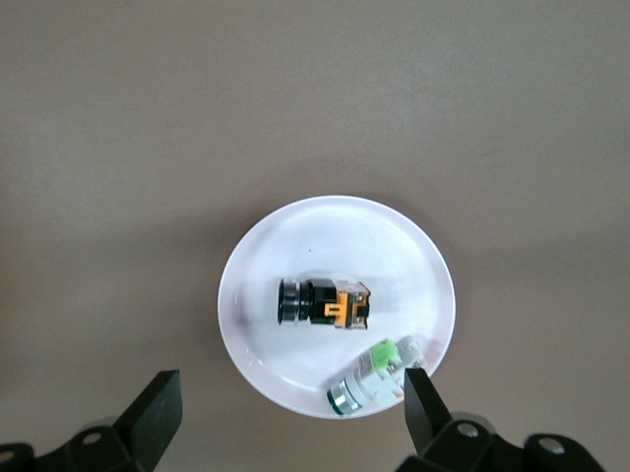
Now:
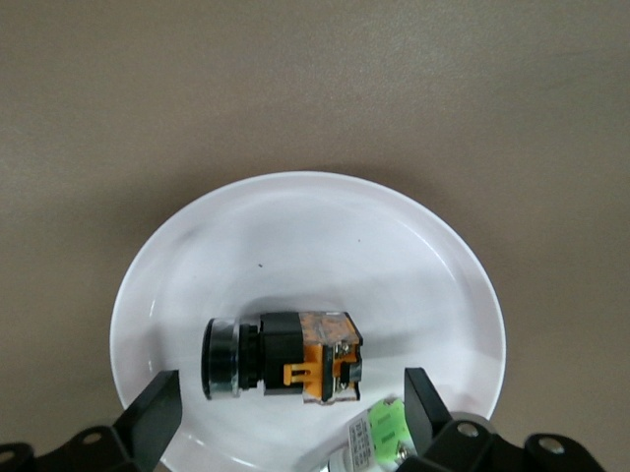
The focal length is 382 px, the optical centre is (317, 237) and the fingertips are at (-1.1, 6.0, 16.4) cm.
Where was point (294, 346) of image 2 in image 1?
[331, 294]
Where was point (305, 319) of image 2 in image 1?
[336, 282]
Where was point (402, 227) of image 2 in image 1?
[396, 231]
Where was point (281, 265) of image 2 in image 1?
[322, 250]
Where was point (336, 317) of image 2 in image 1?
[354, 283]
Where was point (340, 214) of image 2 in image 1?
[359, 222]
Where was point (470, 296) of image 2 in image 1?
[436, 276]
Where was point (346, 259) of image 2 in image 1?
[361, 248]
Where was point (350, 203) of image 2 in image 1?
[366, 215]
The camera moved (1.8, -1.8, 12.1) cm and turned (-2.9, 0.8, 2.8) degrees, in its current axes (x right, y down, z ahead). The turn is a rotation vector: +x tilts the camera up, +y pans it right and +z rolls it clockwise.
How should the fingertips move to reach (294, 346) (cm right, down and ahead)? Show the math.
Same point in image 1: (331, 294)
Lens distortion: small
With the camera's turn undone = (331, 294) rotated by (2.9, -0.8, -2.8) degrees = (328, 274)
Shift in y = 274 − 346 = -72 px
Pixels from centre = 274 − 237 = 37 px
Depth = (focal length × move down − pixels from centre × move ahead) ÷ shift = (382 × (-1.8) − 37 × 12.1) ÷ (-72) = (-687.6 − 447.7) ÷ (-72) = -1135.3 ÷ (-72) = 15.8 cm
Right of the camera = (x − centre x) × depth ÷ focal length = (294 − 317) × 15.8 ÷ 382 = -1.0 cm
Down from the camera = (y − centre y) × depth ÷ focal length = (346 − 237) × 15.8 ÷ 382 = 4.5 cm
Offset = (right, down, depth) − fingertips = (-1.0, 4.5, 15.8) − (-1.1, 6.0, 16.4) = (0.1, -1.5, -0.6) cm
Between the fingers? maybe
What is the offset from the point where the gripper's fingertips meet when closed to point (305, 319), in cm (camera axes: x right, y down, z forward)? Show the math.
Same point in image 1: (336, 282)
Lens distortion: small
With the camera's turn undone = (336, 282) rotated by (2.9, -0.8, -2.8) degrees = (332, 262)
Shift in y = 262 − 319 = -57 px
Pixels from centre = 262 − 237 = 25 px
Depth = (focal length × move down − pixels from centre × move ahead) ÷ shift = (382 × (-1.8) − 25 × 12.1) ÷ (-57) = (-687.6 − 302.5) ÷ (-57) = -990.1 ÷ (-57) = 17.4 cm
Right of the camera = (x − centre x) × depth ÷ focal length = (305 − 317) × 17.4 ÷ 382 = -0.5 cm
Down from the camera = (y − centre y) × depth ÷ focal length = (319 − 237) × 17.4 ÷ 382 = 3.7 cm
Offset = (right, down, depth) − fingertips = (-0.5, 3.7, 17.4) − (-1.1, 6.0, 16.4) = (0.6, -2.3, 1.0) cm
Between the fingers? no
